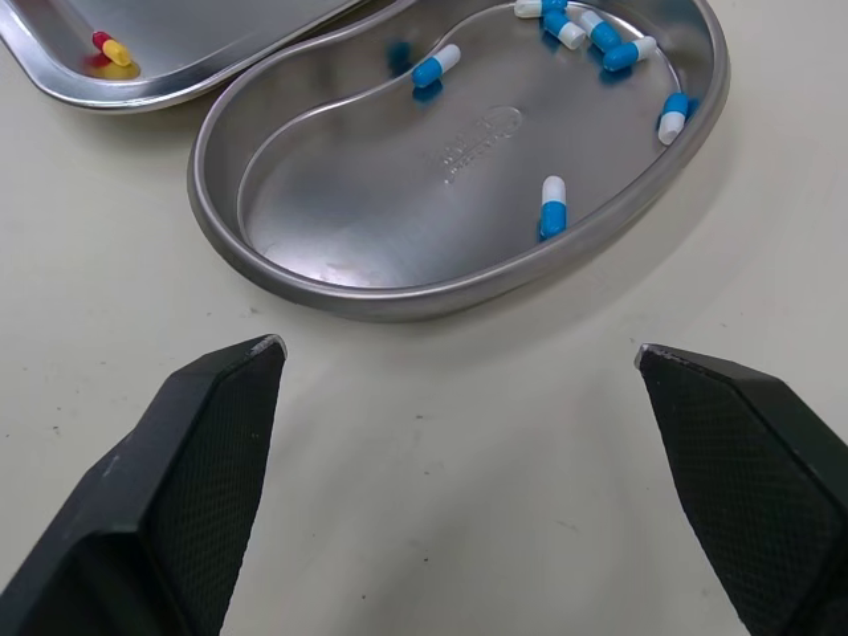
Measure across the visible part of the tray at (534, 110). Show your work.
Actual span ≈ 16.5 cm
Opposite edges: (216, 249), (719, 30)
Apparent span = √((719 − 216)² + (249 − 30)²) = 549 px
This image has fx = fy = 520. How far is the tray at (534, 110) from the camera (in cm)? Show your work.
Depth = focal length × actual span / apparent span = 520 × 16.5 / 549 = 15.6 cm
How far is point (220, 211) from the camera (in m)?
0.15
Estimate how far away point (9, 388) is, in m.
0.15
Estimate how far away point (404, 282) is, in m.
0.15
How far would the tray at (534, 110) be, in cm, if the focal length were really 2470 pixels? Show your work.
Depth = focal length × actual span / apparent span = 2470 × 16.5 / 549 = 74.2 cm
